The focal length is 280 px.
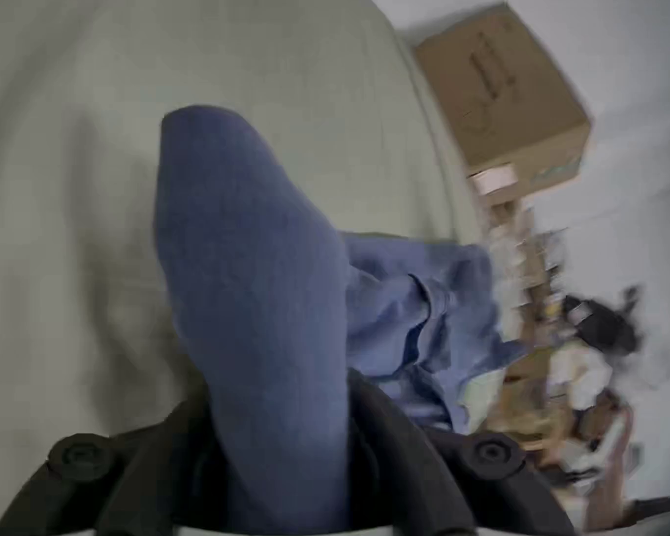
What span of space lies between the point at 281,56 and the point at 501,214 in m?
1.353

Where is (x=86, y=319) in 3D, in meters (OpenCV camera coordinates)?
(-0.075, 0.020, 0.063)

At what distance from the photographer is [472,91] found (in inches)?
30.85

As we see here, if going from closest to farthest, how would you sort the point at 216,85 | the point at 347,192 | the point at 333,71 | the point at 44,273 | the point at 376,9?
the point at 44,273, the point at 216,85, the point at 347,192, the point at 333,71, the point at 376,9

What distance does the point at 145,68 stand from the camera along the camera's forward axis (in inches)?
3.17

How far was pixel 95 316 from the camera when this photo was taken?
6.5 centimetres

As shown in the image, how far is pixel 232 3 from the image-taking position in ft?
0.418

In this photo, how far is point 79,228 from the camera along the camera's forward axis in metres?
0.063

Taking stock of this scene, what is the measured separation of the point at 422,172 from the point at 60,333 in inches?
15.45

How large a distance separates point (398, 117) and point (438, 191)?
0.128 metres

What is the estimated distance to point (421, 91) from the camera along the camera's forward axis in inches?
23.44

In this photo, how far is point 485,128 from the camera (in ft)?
2.535

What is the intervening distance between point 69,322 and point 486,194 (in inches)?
48.65

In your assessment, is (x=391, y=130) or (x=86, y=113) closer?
(x=86, y=113)

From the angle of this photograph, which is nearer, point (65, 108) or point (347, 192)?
point (65, 108)

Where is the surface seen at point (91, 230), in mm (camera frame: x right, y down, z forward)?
(-78, -10, 66)

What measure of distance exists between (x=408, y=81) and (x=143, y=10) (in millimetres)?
574

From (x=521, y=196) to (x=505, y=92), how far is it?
53.8 cm

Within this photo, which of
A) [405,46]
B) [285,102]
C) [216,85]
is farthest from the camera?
[405,46]

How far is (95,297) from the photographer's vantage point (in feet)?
0.215

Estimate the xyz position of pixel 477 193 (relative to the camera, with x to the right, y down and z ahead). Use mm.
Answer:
(515, -244, 899)

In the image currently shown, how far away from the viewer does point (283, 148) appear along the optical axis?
14.5cm

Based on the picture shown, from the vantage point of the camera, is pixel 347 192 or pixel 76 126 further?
pixel 347 192
